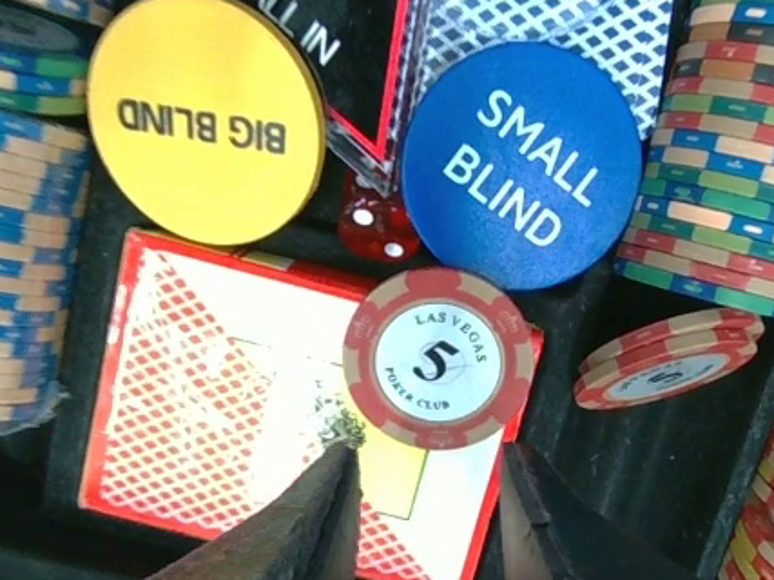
Q1. Depth to the yellow button at (205, 93), please. In centimeters, please. Answer in a sentence.
A1. In camera coordinates, the yellow button at (205, 93) has a depth of 14.7 cm.

Q2. sideways move needed to align with the blue button at (519, 160)? In centimeters, please. Answer in a sentence.
A2. Taken left-right from the claw, the blue button at (519, 160) is located 1.7 cm to the right.

Q3. Test item: indicate whether the yellow button at (205, 93) is located left or right of the gripper. Answer in a sentence.
A3. Horizontally, the yellow button at (205, 93) is offset from the gripper to the left.

Q4. Quick check: fingertips to the blue button at (519, 160), along the approach axis, how far? In centimeters, please. Answer in a sentence.
A4. The axial distance from the jaws to the blue button at (519, 160) is 4.7 cm.

